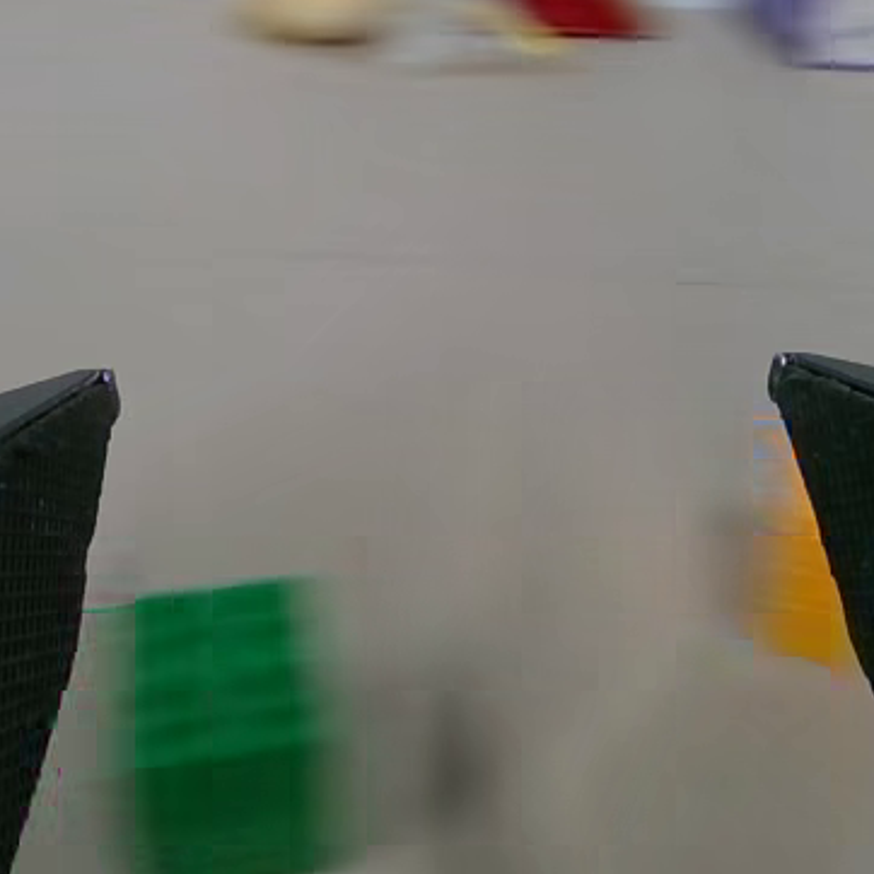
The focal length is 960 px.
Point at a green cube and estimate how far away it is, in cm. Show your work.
Position in the image: (225, 747)
Endpoints: (122, 753), (325, 722)
Apparent span = √((325 - 122)² + (753 - 722)²) = 205 px
Real span ≈ 3.0 cm
Distance from the camera = focal length · real span / apparent span = 960 · 3.0 / 205 = 14.0 cm
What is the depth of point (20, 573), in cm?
7.5
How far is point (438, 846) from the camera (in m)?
0.156
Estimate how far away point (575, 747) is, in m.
0.170
